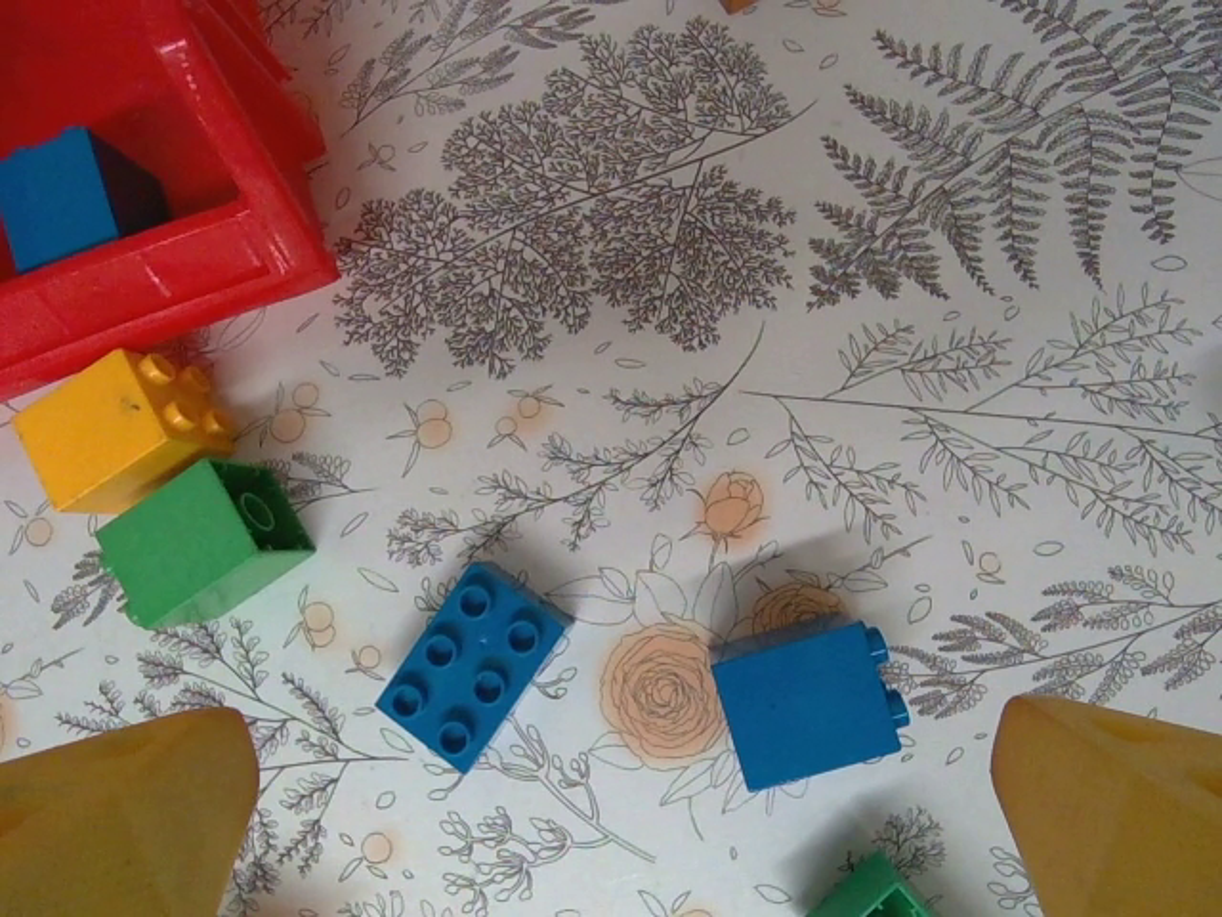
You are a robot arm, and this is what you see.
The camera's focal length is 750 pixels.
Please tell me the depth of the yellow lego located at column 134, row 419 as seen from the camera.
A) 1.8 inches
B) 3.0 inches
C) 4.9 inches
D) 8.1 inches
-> D
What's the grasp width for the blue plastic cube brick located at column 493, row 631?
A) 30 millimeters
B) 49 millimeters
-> A
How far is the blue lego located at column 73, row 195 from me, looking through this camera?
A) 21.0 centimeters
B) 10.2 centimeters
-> A
